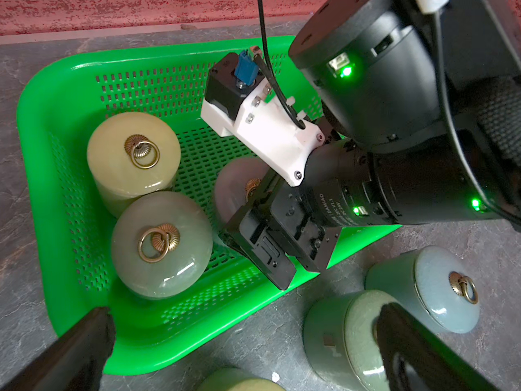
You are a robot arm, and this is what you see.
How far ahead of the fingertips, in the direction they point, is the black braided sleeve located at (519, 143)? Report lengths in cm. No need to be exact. 3 centimetres along the approach axis.
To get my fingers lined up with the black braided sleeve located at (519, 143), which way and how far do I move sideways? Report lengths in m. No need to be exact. My estimate is 0.10 metres to the right.
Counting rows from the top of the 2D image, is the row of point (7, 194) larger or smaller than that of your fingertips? The row number is smaller for point (7, 194).
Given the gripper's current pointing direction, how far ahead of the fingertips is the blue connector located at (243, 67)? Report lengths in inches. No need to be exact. That'd be 5 inches.
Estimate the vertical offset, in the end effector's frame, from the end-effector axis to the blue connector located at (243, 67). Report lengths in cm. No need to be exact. Shift 6 centimetres up.
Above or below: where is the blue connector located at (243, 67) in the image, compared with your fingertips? The blue connector located at (243, 67) appears above the fingertips in the image.
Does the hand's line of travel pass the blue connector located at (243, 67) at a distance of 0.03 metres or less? No.
